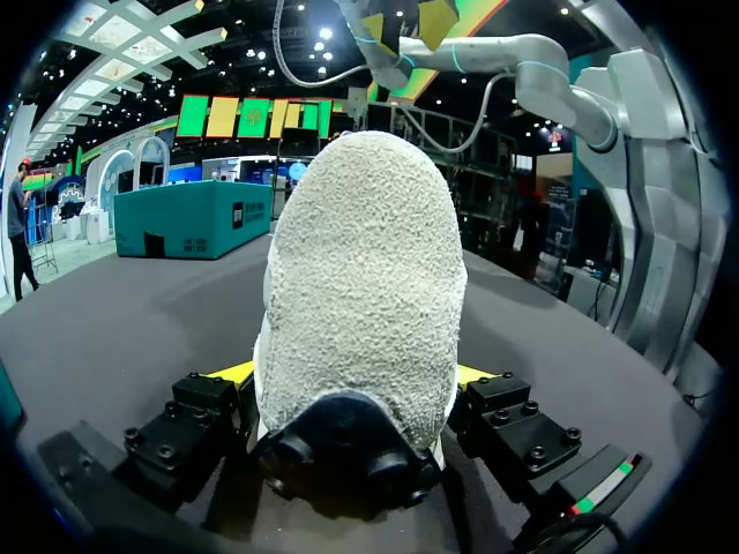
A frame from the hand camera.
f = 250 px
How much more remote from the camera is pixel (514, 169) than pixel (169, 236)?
About 208.9cm further away.
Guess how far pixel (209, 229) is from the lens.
35.8cm, roughly.
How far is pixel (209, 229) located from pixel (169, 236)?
approx 9.7cm
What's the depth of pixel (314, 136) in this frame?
Depth: 225.7cm.
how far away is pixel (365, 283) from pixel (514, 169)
Close to 334.8cm.
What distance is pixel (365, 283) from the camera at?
I'd say 6.4cm.
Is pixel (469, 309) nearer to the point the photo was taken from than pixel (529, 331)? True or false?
false
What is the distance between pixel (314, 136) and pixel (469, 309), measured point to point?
257.5cm or so.
